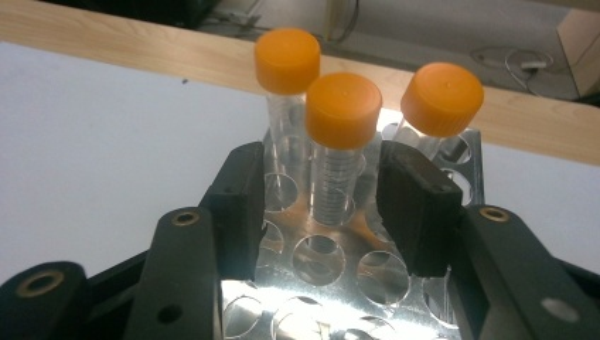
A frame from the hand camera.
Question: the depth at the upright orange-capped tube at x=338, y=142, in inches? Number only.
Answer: 3.3

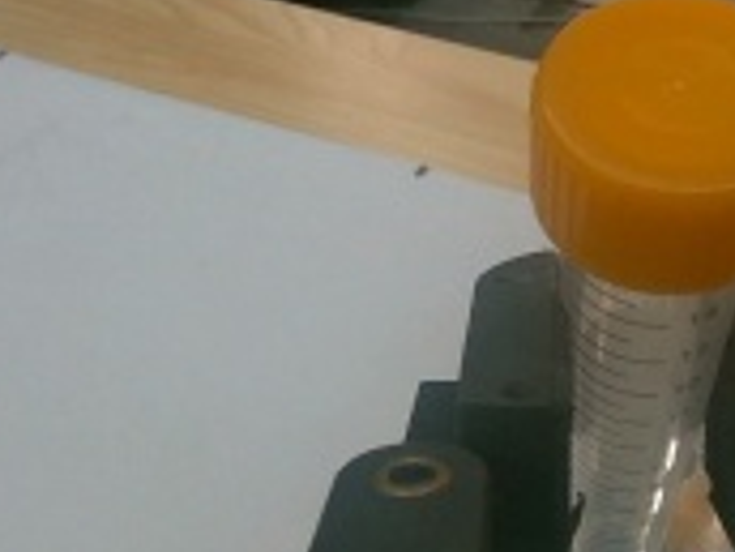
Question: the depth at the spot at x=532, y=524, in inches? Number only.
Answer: 3.0

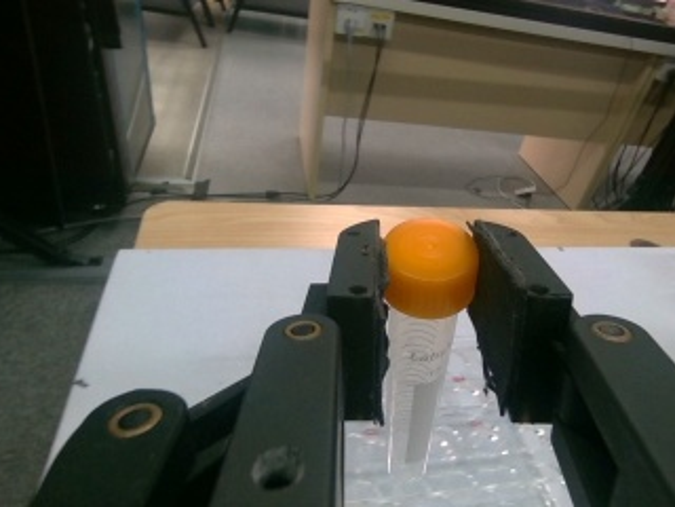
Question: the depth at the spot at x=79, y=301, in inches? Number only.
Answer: 47.9

